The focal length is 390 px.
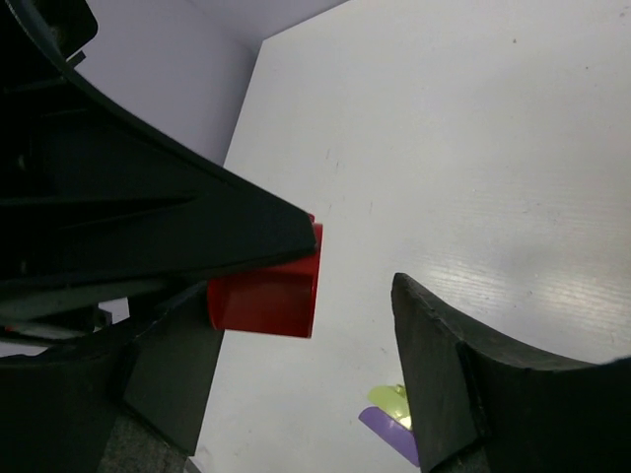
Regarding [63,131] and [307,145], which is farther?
[307,145]

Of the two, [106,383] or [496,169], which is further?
[496,169]

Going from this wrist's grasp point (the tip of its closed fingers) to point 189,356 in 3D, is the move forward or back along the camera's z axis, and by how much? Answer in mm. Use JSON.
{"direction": "back", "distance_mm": 42}

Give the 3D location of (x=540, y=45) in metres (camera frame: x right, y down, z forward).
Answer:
(0.192, -0.166, 0.337)

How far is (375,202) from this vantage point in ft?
1.382

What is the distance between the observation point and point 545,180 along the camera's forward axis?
303 millimetres

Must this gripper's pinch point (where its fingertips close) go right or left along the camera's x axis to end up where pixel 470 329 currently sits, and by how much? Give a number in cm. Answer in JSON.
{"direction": "right", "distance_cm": 4.0}

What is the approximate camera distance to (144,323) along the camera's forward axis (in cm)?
9.2

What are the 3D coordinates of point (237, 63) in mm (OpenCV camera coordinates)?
(-172, -341, 767)

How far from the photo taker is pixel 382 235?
0.402 metres

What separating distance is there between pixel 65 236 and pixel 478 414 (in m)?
0.100

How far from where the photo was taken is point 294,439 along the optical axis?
40.9 cm

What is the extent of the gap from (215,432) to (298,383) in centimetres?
17.1

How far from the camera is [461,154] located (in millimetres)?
362

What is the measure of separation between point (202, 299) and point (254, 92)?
0.651 meters

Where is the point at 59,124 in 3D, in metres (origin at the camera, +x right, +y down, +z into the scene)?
(-0.072, -0.030, 0.104)

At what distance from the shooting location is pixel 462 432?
73 millimetres

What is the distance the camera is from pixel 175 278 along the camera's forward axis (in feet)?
0.325

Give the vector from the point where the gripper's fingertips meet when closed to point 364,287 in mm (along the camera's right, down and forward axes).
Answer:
(47, 36, 250)

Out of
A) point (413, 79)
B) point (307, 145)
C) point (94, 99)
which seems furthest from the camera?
point (307, 145)

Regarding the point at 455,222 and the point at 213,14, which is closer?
the point at 455,222

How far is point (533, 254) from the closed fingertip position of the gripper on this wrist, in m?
0.221

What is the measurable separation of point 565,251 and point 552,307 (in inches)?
1.66

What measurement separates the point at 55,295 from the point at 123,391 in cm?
3.4

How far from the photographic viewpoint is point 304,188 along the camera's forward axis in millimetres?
517

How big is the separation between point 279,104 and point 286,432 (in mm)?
474

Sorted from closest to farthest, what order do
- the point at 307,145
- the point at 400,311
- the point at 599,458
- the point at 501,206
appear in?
the point at 599,458 < the point at 400,311 < the point at 501,206 < the point at 307,145
